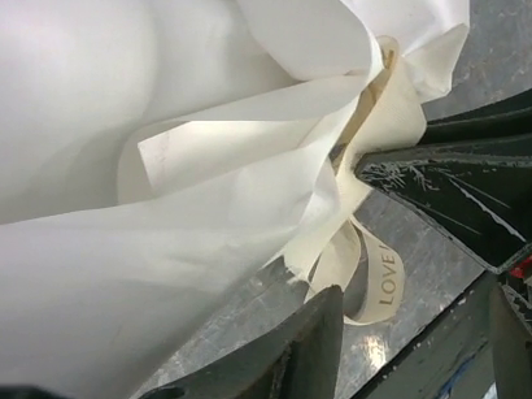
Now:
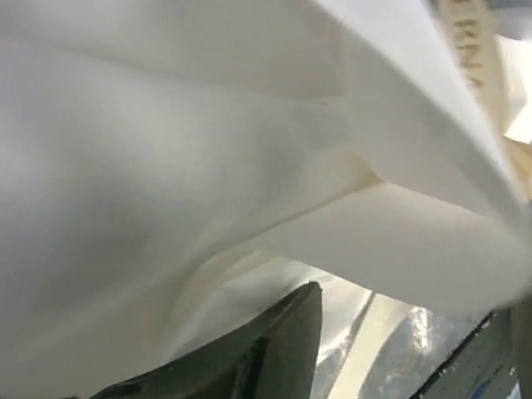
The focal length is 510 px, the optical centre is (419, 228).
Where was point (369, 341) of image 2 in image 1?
hidden
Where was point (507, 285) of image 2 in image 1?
moved
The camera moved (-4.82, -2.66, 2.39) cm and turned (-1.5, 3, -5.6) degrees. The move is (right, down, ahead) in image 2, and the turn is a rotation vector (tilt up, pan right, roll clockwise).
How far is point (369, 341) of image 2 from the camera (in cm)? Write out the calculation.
Same point in image 1: hidden, so can't triangulate
Depth: about 27.9 cm
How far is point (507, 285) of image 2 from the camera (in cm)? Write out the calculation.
Same point in image 1: it moved, so can't triangulate
Depth: about 13.7 cm
